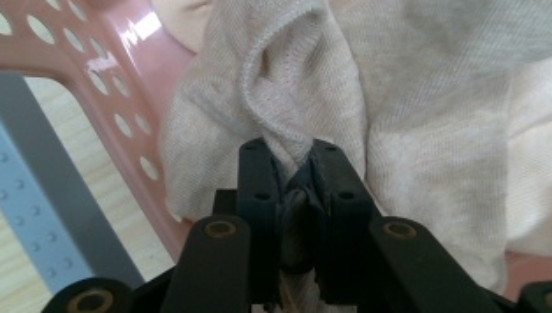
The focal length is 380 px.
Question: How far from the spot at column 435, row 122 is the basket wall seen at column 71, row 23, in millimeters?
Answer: 116 mm.

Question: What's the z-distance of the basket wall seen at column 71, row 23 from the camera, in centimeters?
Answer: 12 cm.

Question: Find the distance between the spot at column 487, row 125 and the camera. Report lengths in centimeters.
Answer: 12 cm.

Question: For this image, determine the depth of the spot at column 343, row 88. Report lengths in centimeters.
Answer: 9 cm.

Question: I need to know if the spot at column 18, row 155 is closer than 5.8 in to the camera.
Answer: Yes.

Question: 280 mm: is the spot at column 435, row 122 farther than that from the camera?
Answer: No.

